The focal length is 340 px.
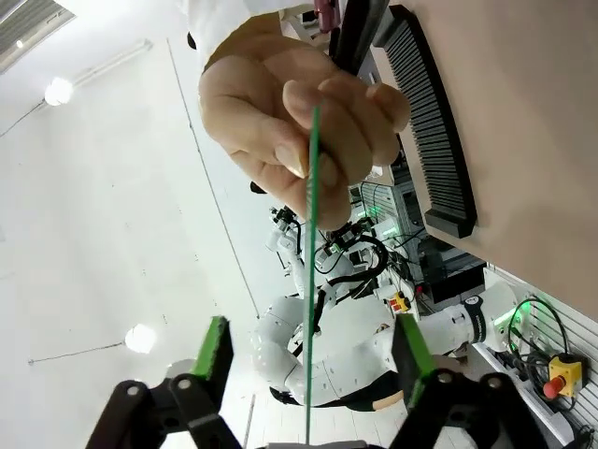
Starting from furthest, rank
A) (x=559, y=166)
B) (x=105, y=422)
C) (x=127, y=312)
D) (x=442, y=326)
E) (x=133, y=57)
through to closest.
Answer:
(x=127, y=312) > (x=133, y=57) > (x=442, y=326) > (x=559, y=166) > (x=105, y=422)

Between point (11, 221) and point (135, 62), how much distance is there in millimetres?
3343

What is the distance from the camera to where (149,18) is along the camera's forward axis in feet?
12.592

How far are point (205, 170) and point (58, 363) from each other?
3.866 m

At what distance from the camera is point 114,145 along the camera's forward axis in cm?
447.5

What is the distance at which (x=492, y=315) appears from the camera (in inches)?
29.48

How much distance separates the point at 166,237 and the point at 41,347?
2.726 m

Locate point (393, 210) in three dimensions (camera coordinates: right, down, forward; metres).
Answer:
(0.533, -0.123, 1.877)

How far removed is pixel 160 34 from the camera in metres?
4.181

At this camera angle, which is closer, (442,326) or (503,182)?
(503,182)

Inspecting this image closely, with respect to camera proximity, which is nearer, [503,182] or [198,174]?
[503,182]

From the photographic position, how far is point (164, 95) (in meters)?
4.482

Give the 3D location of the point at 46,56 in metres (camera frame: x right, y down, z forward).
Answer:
(-3.842, -2.634, 3.494)

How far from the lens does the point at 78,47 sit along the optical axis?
367.9 cm

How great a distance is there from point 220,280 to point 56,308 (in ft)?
9.672

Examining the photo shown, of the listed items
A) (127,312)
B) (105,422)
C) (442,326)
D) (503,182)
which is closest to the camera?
(105,422)

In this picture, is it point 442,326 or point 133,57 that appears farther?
point 133,57

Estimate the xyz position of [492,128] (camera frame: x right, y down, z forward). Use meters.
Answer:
(0.304, -0.163, 0.454)

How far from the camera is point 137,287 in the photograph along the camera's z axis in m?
4.878

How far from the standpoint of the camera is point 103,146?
174.87 inches

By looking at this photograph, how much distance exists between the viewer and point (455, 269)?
196.8 centimetres

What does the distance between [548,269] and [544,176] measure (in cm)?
14.4

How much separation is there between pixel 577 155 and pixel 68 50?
18.720 feet
